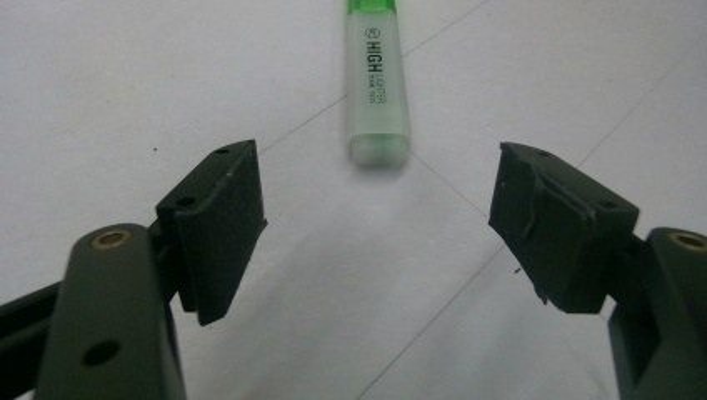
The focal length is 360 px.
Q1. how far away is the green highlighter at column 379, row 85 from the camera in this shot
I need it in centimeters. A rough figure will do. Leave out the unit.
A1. 15

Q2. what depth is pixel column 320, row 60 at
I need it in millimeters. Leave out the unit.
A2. 176

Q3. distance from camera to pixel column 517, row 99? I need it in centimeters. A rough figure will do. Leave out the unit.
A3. 17

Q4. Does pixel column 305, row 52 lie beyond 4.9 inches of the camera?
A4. Yes

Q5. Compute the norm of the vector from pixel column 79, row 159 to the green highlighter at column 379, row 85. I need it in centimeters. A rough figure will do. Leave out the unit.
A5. 13

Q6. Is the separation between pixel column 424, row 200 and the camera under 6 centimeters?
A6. No

